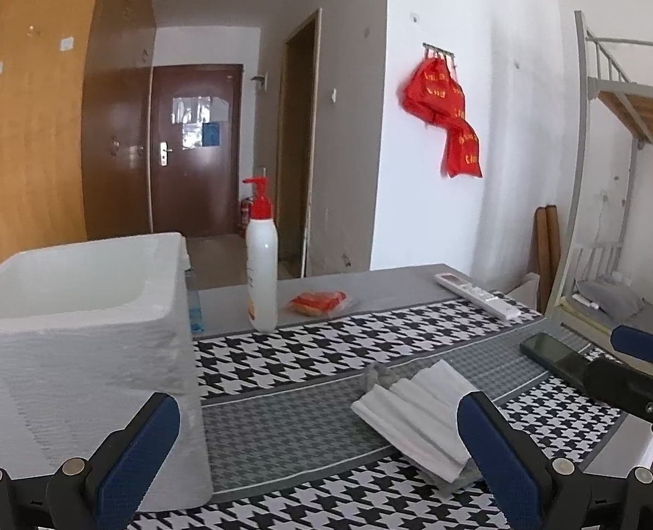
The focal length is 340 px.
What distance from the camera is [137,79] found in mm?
2179

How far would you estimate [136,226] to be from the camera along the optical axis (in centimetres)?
248.4

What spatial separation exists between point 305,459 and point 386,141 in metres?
1.420

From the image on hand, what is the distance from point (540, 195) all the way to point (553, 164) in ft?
0.946

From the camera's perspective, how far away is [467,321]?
50.3cm

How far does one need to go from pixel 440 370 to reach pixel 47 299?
1.387ft

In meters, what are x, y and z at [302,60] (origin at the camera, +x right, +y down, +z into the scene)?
(-0.190, -1.751, 2.485)

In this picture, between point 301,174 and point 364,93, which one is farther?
point 301,174

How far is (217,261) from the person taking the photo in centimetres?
297.9

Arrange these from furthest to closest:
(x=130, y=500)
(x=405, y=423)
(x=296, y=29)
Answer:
1. (x=296, y=29)
2. (x=405, y=423)
3. (x=130, y=500)

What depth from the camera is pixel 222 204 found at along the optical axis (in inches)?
148.12

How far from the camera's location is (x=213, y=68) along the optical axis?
320.0 centimetres

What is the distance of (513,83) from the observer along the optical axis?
5.311ft

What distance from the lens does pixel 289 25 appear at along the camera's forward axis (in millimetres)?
2374

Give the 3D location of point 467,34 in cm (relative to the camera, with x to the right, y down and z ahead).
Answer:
(76.4, -127.5, 139.5)

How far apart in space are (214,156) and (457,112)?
2.914 metres

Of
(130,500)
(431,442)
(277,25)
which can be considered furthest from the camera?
(277,25)

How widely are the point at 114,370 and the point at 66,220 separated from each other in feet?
4.512

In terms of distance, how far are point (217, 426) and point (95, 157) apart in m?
1.526

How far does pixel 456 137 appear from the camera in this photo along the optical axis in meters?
1.500

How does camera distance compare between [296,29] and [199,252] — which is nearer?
[296,29]

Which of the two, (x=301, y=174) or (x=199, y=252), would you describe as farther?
(x=199, y=252)

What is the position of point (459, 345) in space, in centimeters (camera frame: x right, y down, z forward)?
(18.6, 10.8, 43.3)
